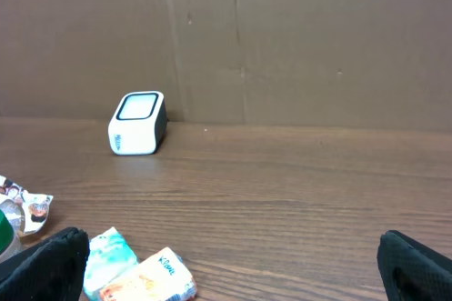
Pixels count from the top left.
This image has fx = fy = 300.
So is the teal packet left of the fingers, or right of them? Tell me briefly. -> My answer: left.
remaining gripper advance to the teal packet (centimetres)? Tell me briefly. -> About 14.1 centimeters.
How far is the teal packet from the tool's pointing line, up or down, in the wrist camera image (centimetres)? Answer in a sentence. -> Nudge it 16.1 centimeters down.
